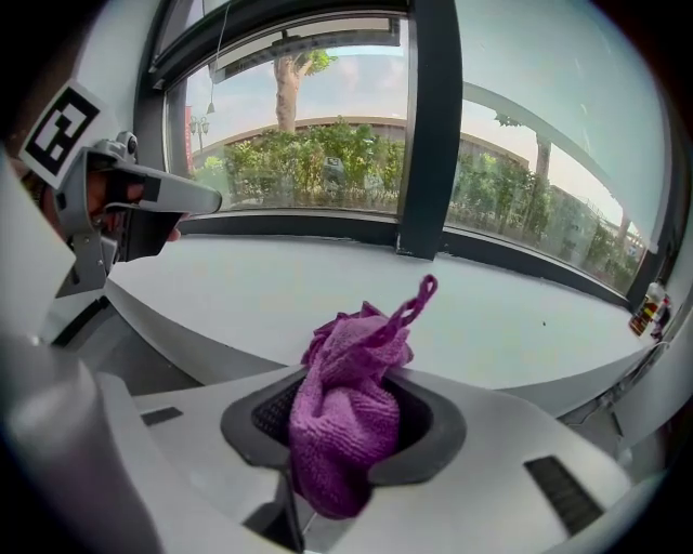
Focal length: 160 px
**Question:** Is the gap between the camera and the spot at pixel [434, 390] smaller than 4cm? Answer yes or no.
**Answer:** No.

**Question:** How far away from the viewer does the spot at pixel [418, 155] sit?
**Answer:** 20.7cm.

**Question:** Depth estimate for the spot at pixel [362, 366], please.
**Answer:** 7.9cm.

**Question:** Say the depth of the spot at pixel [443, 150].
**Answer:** 19.6cm.

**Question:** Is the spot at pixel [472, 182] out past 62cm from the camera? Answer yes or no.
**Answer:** No.

